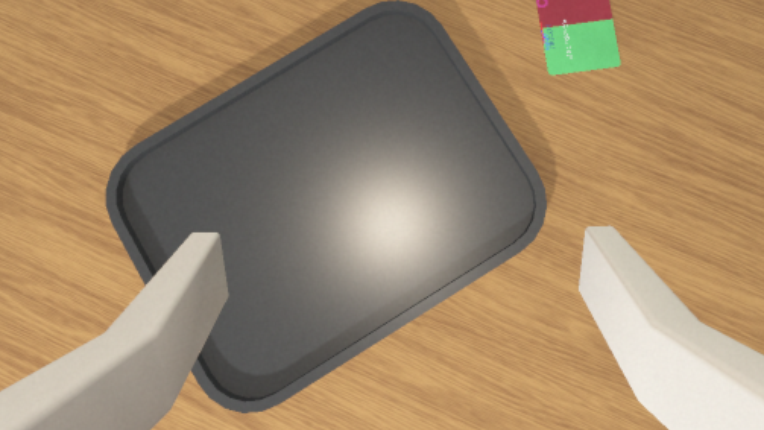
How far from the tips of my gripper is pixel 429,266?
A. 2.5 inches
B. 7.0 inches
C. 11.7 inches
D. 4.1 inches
C.

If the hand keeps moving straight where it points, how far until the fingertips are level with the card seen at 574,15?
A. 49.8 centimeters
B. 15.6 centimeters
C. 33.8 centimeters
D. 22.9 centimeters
C.

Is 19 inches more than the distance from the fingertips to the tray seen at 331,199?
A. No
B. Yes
B.

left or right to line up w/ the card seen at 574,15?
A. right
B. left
A.

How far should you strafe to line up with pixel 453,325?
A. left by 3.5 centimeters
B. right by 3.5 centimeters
B.

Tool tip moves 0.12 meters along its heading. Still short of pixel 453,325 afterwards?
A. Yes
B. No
A.

